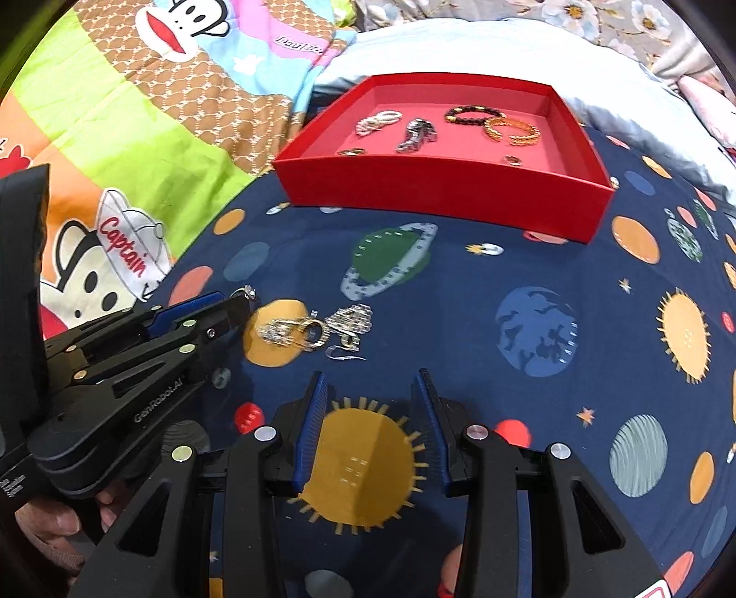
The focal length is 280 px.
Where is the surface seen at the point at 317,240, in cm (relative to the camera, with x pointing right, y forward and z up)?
(-3.7, 19.9, 5.0)

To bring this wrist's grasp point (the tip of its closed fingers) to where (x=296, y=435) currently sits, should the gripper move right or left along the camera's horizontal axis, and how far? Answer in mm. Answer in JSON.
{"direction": "left", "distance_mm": 23}

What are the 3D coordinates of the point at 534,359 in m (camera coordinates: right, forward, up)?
(0.086, 0.129, -0.026)

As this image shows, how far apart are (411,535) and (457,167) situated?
195 millimetres

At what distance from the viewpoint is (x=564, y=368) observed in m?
0.12

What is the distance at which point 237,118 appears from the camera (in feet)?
1.02

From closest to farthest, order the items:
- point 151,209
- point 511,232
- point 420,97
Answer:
point 511,232 < point 151,209 < point 420,97

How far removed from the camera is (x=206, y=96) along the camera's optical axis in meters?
0.28

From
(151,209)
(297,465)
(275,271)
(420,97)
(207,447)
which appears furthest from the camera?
(420,97)

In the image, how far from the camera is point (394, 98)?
0.30 metres

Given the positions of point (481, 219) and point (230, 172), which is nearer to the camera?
point (481, 219)

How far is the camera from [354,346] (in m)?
0.15

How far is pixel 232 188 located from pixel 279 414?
0.33m

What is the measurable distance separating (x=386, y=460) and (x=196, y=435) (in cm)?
11.8

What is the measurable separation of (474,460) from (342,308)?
11.6 cm

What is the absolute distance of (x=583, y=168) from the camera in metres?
0.15

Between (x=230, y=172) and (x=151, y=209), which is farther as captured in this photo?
(x=230, y=172)

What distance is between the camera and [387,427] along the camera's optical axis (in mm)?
129

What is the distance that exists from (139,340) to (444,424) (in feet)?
0.54

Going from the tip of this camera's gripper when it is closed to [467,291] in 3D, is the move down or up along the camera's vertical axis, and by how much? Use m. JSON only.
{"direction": "up", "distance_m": 0.047}

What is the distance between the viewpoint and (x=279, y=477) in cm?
6.4

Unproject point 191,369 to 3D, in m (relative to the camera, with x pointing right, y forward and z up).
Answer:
(-0.064, 0.086, -0.021)

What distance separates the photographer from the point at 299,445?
75 millimetres

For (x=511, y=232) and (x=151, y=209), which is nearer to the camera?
(x=511, y=232)

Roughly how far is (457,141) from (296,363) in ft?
0.81

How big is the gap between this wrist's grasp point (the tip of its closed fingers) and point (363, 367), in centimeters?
1.9

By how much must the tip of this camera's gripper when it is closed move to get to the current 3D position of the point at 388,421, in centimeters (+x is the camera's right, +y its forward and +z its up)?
(0.8, 0.1, -1.8)
